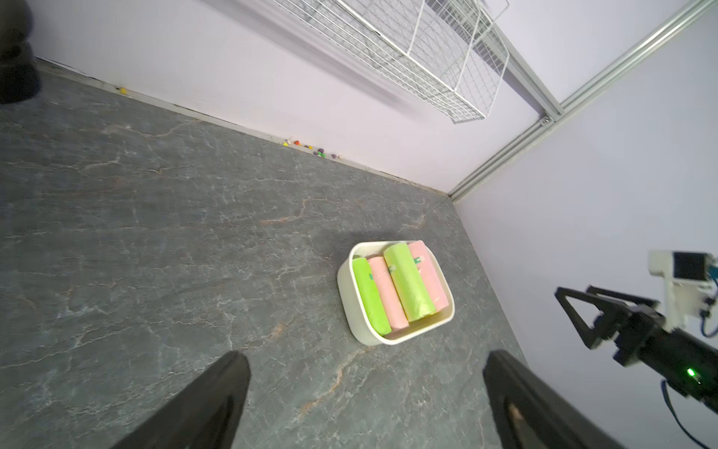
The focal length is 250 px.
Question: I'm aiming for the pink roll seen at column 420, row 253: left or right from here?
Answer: Right.

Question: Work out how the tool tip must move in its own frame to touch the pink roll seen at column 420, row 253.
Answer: 4.6 inches right; 7.5 inches down; 14.0 inches forward.

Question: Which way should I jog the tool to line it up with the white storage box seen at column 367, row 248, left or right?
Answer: Right.

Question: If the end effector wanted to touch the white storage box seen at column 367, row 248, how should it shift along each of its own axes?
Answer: 0.5 inches right; 6.4 inches down; 13.0 inches forward.

